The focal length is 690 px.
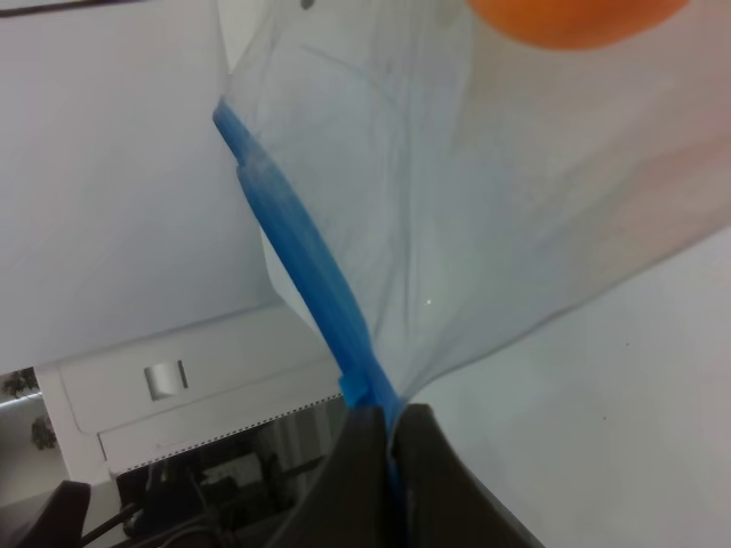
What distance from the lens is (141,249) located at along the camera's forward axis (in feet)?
2.85

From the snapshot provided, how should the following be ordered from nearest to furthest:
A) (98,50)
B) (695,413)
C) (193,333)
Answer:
(695,413) → (98,50) → (193,333)

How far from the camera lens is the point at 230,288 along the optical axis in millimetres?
958

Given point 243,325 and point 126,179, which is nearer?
point 126,179

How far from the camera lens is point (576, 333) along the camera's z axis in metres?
0.26

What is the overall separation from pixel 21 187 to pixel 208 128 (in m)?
0.21

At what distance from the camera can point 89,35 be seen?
72.0 centimetres

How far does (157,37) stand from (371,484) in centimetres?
74.7

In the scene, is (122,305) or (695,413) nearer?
(695,413)

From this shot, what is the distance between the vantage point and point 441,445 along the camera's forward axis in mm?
100

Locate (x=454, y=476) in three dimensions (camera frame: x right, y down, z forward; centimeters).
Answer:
(1.2, 2.6, 9.1)

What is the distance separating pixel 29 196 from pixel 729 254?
0.76 metres

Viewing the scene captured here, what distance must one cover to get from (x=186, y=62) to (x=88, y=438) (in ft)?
2.61

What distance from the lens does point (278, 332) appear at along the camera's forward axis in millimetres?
1271

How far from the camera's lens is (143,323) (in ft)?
3.09

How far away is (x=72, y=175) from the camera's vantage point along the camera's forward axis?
0.78m

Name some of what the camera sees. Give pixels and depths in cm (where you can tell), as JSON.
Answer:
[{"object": "white cabinet", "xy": [195, 389], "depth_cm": 128.1}, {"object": "strip", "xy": [304, 257]}]

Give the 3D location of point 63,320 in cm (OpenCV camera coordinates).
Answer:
(-38.4, 5.3, 88.9)
